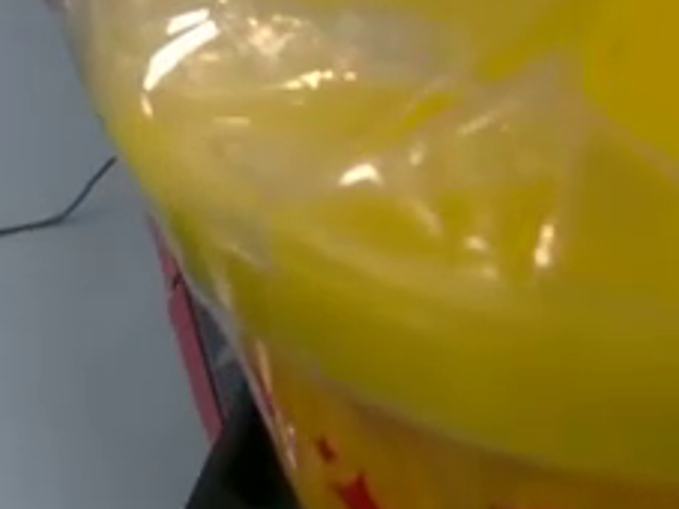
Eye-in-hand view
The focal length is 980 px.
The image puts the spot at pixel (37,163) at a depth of 1.42 m.
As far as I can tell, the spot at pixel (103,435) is 1.22 m from the camera.
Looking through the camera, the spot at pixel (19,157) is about 1.43 m away.
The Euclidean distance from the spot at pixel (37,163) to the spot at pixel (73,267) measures 0.18 m.
